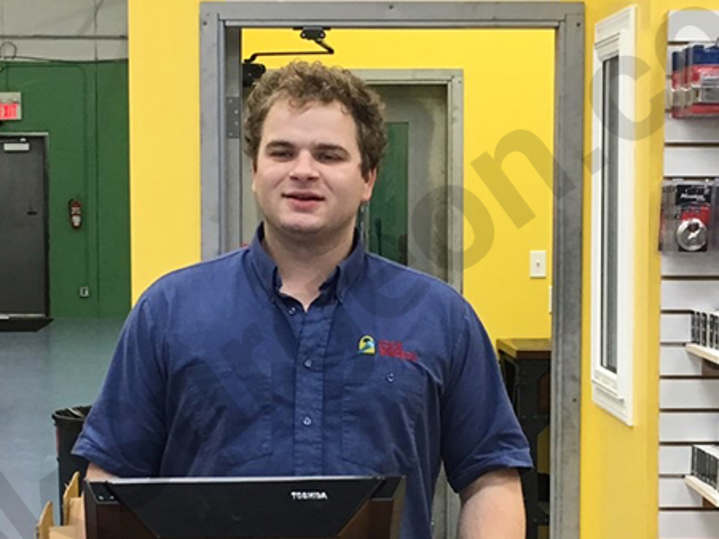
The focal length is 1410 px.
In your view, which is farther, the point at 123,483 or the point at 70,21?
the point at 70,21

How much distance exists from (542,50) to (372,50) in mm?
815

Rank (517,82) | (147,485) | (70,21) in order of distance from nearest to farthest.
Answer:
(147,485), (517,82), (70,21)

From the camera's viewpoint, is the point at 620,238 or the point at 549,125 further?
the point at 549,125

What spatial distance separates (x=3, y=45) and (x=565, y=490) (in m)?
12.8

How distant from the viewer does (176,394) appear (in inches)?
97.8

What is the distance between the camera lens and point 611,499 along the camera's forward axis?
489cm

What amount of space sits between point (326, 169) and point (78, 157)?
14.7m

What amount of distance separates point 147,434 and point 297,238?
45 cm

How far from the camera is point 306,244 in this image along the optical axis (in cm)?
245

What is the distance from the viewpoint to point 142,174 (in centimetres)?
491

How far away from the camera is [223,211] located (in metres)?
4.93

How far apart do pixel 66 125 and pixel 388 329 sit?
14.6 m

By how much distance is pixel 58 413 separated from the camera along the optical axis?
530cm

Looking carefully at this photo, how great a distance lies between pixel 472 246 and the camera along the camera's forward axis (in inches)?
266

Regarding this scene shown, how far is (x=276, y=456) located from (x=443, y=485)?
4.36m

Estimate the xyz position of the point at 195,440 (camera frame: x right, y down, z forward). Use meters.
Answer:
(-0.29, 0.30, 2.48)

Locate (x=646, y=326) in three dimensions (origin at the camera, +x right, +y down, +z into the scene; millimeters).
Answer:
(895, 177, 4428)

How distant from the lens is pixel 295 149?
2.36 meters

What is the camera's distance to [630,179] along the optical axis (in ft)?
15.0

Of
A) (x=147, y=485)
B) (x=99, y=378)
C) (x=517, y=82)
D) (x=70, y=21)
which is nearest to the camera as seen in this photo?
(x=147, y=485)

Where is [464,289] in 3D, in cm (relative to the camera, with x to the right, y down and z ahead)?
(50, 10, 679)

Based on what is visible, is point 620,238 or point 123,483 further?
point 620,238
